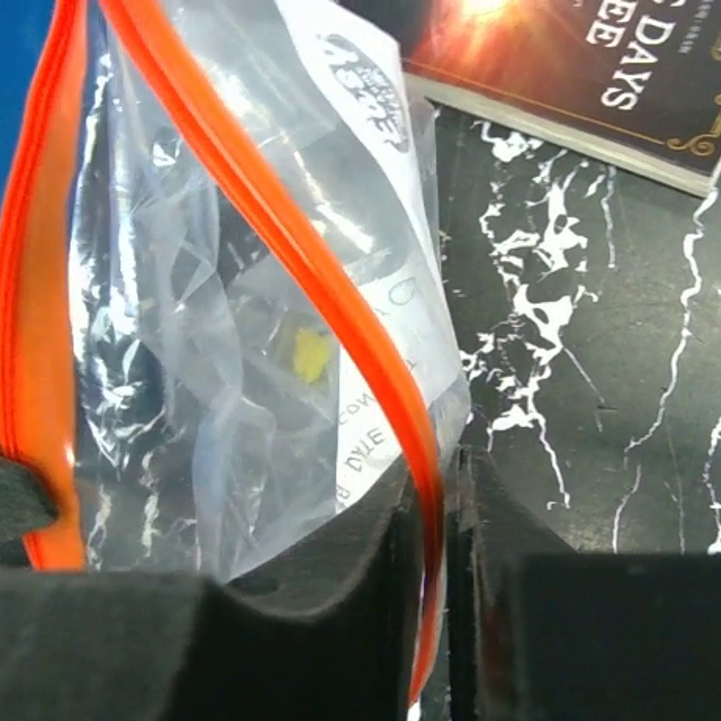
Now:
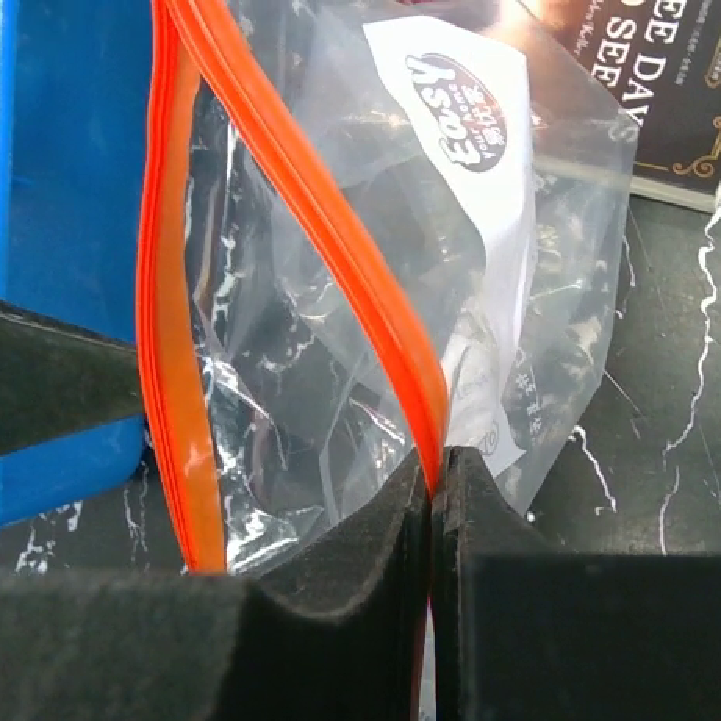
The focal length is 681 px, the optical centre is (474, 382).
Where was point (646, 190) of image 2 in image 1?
[637, 164]
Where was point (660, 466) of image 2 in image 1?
[621, 464]
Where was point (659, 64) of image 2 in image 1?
[665, 29]
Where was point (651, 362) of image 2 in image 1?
[622, 351]
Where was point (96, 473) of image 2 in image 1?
out of view
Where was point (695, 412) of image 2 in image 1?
[663, 409]
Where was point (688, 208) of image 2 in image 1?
[679, 190]
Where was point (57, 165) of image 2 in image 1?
out of view
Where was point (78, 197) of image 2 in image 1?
[1, 102]
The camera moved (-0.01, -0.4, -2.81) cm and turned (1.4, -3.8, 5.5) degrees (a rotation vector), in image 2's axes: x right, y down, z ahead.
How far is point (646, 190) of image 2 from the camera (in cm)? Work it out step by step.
Match in image 1: (637, 164)
Lens distortion: small
With the camera's turn undone = (637, 164) rotated by (-1.4, 3.8, -5.5) degrees = (663, 162)
Disparity in y = 162 - 190 = -28 px
Pixels from centre = 162 - 382 = -220 px
Depth = (focal length * move down - pixels from centre * move ahead) / disparity = (681 * (-0.4) - (-220) * (-2.81)) / (-28) = (-272.4 - 618.2) / (-28) = -890.6 / (-28) = 31.8 cm
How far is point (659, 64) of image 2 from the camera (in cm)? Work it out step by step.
Match in image 1: (665, 29)
Lens distortion: small
With the camera's turn undone = (665, 29) rotated by (-1.4, 3.8, -5.5) degrees = (677, 24)
Disparity in y = 24 - 64 = -40 px
Pixels from centre = 24 - 382 = -358 px
Depth = (focal length * move down - pixels from centre * move ahead) / disparity = (681 * (-0.4) - (-358) * (-2.81)) / (-40) = (-272.4 - 1005.98) / (-40) = -1278.38 / (-40) = 32.0 cm
